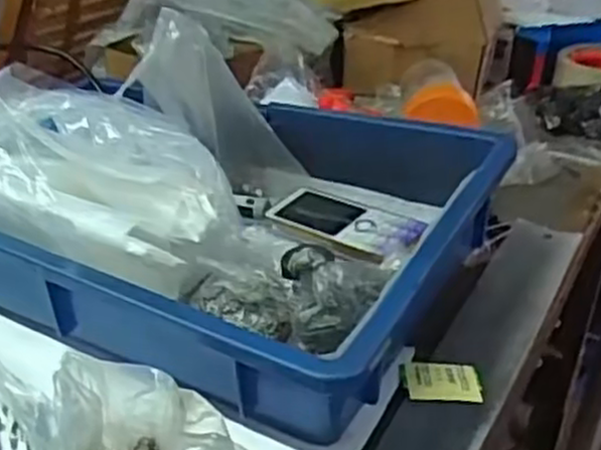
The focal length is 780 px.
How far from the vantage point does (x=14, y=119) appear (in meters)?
0.518

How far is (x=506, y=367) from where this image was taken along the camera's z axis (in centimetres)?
49.8

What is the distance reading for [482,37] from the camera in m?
0.947

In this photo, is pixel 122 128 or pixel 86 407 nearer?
pixel 86 407

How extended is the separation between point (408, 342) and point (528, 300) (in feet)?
0.362

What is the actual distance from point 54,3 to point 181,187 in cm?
118.3

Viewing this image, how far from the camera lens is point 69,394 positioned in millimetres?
385

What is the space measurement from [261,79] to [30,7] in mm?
935

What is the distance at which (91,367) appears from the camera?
0.402 metres

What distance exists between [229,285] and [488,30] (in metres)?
0.582

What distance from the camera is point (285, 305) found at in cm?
51.6

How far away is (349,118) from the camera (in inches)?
25.65

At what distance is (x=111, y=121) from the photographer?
1.704ft

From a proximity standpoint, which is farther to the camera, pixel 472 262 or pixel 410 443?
pixel 472 262

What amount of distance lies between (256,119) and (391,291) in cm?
26.5

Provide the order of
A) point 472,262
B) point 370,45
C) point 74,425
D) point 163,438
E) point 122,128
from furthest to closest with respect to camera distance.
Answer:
point 370,45
point 472,262
point 122,128
point 163,438
point 74,425

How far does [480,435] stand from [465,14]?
0.607 metres

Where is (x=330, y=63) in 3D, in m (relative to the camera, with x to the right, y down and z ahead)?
(0.035, -0.195, 0.987)

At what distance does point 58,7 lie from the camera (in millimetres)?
1556

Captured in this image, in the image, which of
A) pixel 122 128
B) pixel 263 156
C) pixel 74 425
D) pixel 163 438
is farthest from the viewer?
pixel 263 156

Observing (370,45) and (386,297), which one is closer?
(386,297)

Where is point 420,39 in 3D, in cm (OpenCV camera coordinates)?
(13.5, -21.1, 94.1)

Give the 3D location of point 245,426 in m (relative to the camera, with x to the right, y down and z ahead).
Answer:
(-0.033, 0.119, 0.449)
